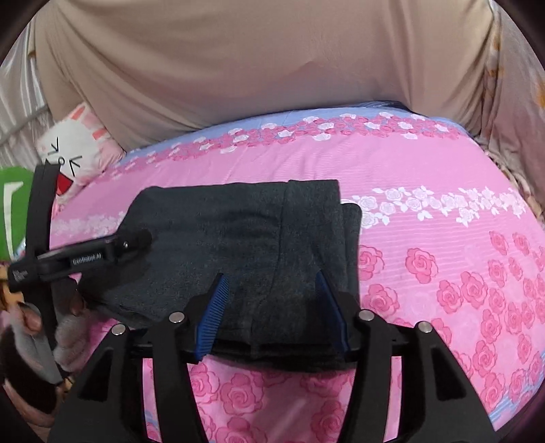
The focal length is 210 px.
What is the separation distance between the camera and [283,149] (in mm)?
363

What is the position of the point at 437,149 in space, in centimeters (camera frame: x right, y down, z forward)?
(31.7, -13.6, 28.6)

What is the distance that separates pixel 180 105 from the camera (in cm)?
50.3

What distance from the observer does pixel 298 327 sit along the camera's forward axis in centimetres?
11.1

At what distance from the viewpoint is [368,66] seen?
0.360 m

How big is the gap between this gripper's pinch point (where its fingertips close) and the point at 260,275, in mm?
20

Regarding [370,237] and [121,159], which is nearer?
[370,237]

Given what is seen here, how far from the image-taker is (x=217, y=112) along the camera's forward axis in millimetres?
522

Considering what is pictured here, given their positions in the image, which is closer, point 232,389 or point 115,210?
point 232,389

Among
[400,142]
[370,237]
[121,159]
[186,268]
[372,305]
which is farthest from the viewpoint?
[121,159]

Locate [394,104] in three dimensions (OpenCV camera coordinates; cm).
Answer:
(34.5, -32.3, 44.1)

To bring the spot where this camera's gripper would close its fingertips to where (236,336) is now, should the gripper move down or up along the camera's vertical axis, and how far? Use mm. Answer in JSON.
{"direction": "down", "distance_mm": 35}

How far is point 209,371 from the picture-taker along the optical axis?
0.402 feet

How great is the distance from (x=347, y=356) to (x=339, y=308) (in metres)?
0.023

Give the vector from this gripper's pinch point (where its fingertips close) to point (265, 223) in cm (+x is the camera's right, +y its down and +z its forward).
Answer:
(-0.6, -3.5, 4.9)

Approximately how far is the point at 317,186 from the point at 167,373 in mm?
181

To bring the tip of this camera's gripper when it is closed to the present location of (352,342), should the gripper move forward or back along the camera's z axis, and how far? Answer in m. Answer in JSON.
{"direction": "back", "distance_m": 0.067}

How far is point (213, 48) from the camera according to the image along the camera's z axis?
34.2cm

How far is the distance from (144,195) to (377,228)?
31.5 centimetres

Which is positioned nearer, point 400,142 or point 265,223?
point 265,223

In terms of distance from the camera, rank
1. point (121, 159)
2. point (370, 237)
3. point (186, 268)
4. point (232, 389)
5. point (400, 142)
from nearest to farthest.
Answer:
1. point (232, 389)
2. point (186, 268)
3. point (370, 237)
4. point (400, 142)
5. point (121, 159)

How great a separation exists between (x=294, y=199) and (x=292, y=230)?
0.109ft

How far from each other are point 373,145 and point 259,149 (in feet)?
0.701

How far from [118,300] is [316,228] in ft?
0.639

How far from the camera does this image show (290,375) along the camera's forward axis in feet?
0.378

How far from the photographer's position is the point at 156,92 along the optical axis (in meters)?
0.453

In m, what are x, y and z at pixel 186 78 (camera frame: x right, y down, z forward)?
(-0.216, -0.363, 0.410)
